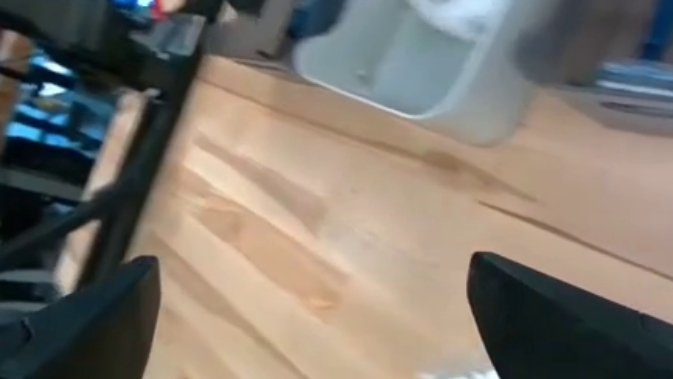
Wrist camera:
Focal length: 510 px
Measured in 3D, the distance from the point at 227,199 to the point at 563,128 is 31.7 cm.
Measured in 3D, the distance from the point at 131,14 to the point at 182,208 is 24.0 cm.
Measured in 3D, the distance from the point at 146,291 to the point at 314,229 is 33.2 cm.
Between the point at 146,291 and the point at 314,229, the one lying at greater depth is the point at 314,229.
Relative to the camera, the point at 227,199 sits at a depth of 51.2 cm.
